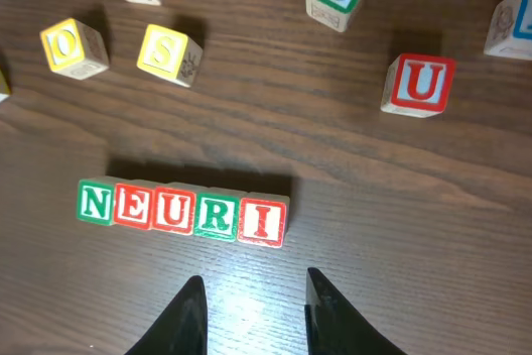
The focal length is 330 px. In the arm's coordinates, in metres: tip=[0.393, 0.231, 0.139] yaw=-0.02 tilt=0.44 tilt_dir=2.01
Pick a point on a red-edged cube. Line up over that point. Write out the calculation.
Red-edged cube: pixel (263, 207)
Where the gripper would land: (283, 229)
Offset right in the picture ≈ -0.013 m
Offset up in the picture ≈ 0.014 m
Picture right, in the arm's axes = (cos(yaw), sin(yaw)) = (cos(-0.02), sin(-0.02)) = (1.000, -0.020)
Picture up, in the arm's axes = (-sin(yaw), cos(yaw)) = (0.020, 1.000)
Move = offset right × picture right + offset up × picture up = -0.013 × (1.000, -0.020) + 0.014 × (0.020, 1.000) = (-0.013, 0.014) m
Target = tip + move = (0.393, 0.231) + (-0.013, 0.014) = (0.380, 0.245) m
Length of the move = √((-0.013)² + 0.014²) = 0.019 m
Lined up to begin with (within 0.02 m)? 0.019 < 0.02, so yes
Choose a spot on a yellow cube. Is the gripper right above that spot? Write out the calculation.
Yellow cube: pixel (169, 60)
Where the gripper would land: (283, 229)
Offset right in the picture ≈ -0.075 m
Offset up in the picture ≈ 0.110 m
Picture right, in the arm's axes = (cos(yaw), sin(yaw)) = (cos(-0.02), sin(-0.02)) = (1.000, -0.020)
Picture up, in the arm's axes = (-sin(yaw), cos(yaw)) = (0.020, 1.000)
Move = offset right × picture right + offset up × picture up = -0.075 × (1.000, -0.020) + 0.110 × (0.020, 1.000) = (-0.073, 0.112) m
Target = tip + move = (0.393, 0.231) + (-0.073, 0.112) = (0.320, 0.343) m
Length of the move = √((-0.073)² + 0.112²) = 0.134 m
Lined up (within 0.02 m)? 0.134 ≥ 0.02, so no
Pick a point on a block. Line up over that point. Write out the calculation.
Block: pixel (73, 41)
Where the gripper would land: (283, 229)
Offset right in the picture ≈ -0.149 m
Offset up in the picture ≈ 0.127 m
Picture right, in the arm's axes = (cos(yaw), sin(yaw)) = (cos(-0.02), sin(-0.02)) = (1.000, -0.020)
Picture up, in the arm's axes = (-sin(yaw), cos(yaw)) = (0.020, 1.000)
Move = offset right × picture right + offset up × picture up = -0.149 × (1.000, -0.020) + 0.127 × (0.020, 1.000) = (-0.146, 0.130) m
Target = tip + move = (0.393, 0.231) + (-0.146, 0.130) = (0.247, 0.361) m
Length of the move = √((-0.146)² + 0.130²) = 0.195 m
Lined up to begin with (within 0.02 m)? 0.195 ≥ 0.02, so no
